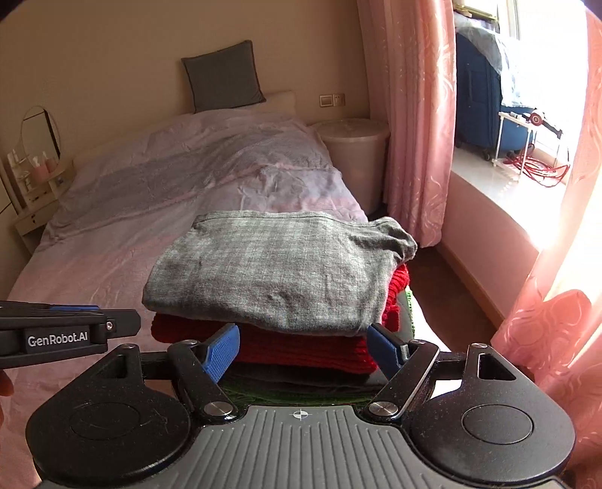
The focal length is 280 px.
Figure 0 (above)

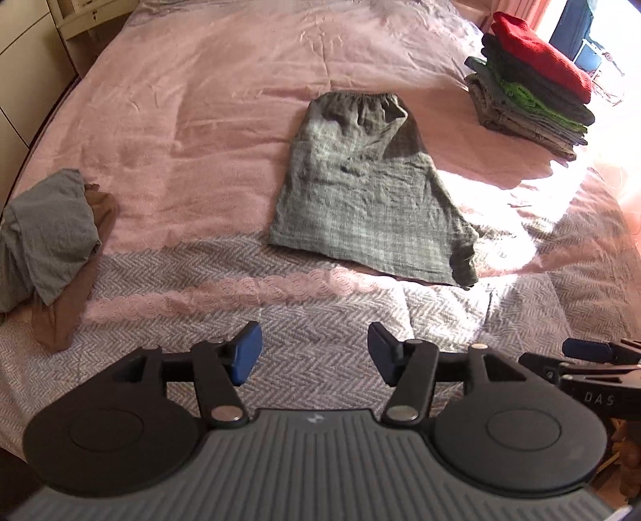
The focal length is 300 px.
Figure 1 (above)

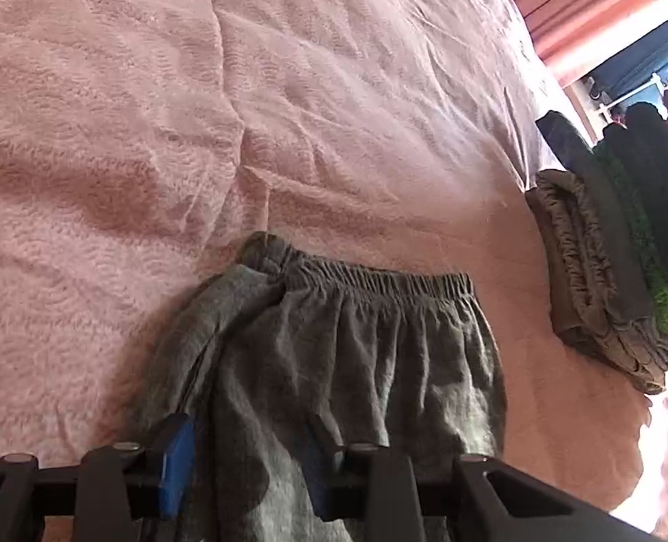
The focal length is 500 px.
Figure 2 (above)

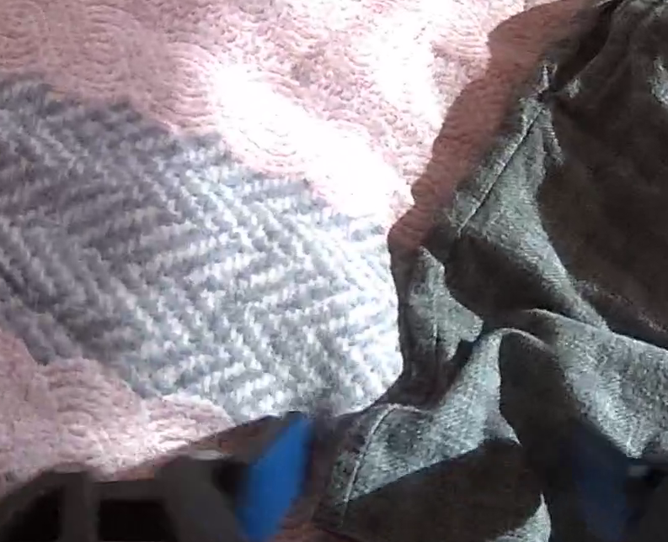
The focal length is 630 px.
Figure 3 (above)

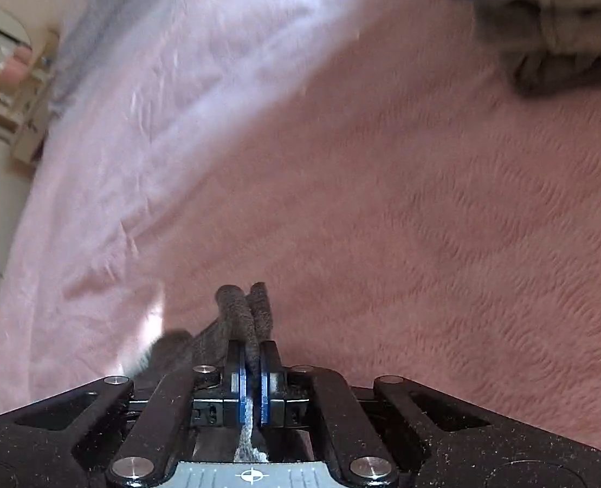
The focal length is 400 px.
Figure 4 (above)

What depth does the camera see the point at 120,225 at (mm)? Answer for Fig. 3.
Around 143 mm.
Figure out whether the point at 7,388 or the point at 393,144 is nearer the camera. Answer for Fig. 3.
The point at 7,388.
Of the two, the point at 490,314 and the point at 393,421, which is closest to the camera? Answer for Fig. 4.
The point at 393,421.
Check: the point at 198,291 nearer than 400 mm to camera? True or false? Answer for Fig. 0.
True.
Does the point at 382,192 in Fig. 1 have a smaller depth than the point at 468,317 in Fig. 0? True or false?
True.
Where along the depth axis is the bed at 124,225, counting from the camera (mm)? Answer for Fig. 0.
Around 927 mm.
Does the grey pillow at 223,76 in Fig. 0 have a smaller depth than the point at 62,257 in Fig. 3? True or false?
False.
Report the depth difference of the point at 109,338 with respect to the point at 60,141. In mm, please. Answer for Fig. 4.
Around -498 mm.
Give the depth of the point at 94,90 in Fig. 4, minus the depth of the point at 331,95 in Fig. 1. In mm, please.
300 mm.
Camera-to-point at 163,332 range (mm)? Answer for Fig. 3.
Around 140 mm.
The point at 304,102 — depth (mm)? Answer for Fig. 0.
Around 1558 mm.
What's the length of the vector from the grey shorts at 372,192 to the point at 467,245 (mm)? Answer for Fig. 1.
Around 158 mm.
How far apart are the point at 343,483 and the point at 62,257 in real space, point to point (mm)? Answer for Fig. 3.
Around 81 mm.
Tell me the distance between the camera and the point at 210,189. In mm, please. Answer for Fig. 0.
Around 992 mm.
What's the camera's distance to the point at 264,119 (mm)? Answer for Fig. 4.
Around 296 mm.
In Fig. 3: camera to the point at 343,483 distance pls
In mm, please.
Around 130 mm.
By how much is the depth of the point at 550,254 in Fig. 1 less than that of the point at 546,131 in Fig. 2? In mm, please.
130 mm.
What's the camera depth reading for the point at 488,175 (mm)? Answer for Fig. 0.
Around 1020 mm.
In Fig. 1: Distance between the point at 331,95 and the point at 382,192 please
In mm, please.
Around 225 mm.
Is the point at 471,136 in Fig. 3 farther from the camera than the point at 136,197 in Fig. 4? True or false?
False.
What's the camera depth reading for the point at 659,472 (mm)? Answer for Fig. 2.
Around 486 mm.
